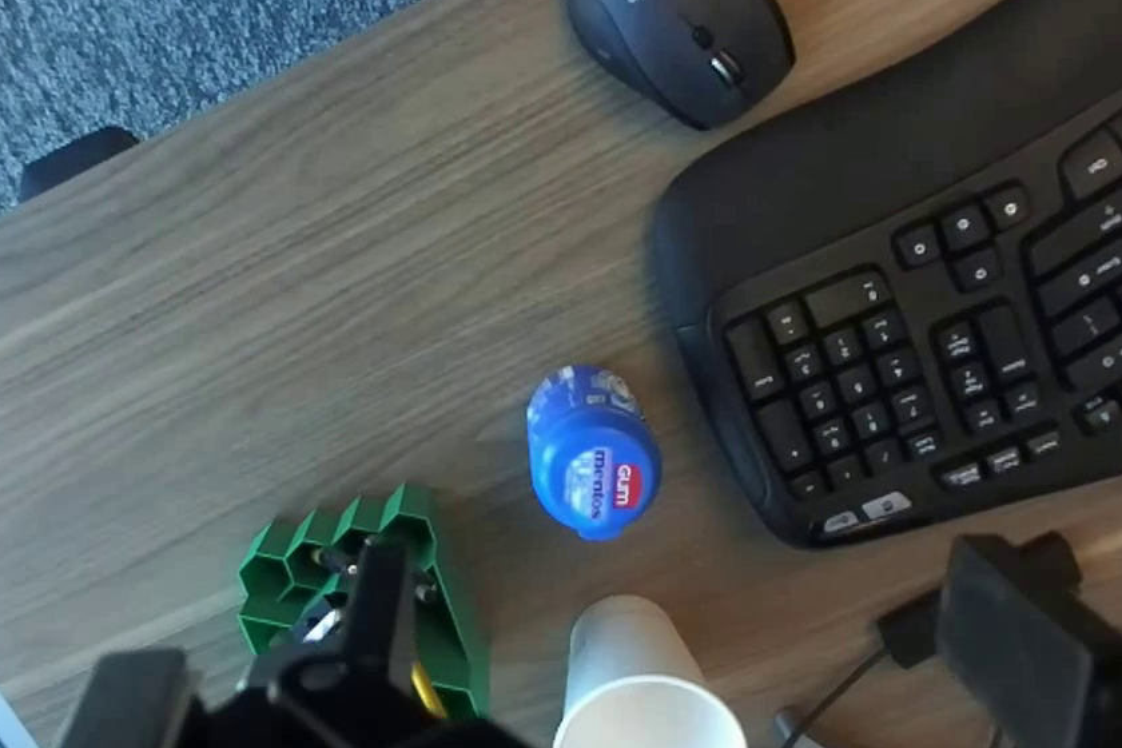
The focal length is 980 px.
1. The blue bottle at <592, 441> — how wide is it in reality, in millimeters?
53 millimeters.
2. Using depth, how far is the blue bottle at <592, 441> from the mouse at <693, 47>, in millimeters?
174 millimeters.
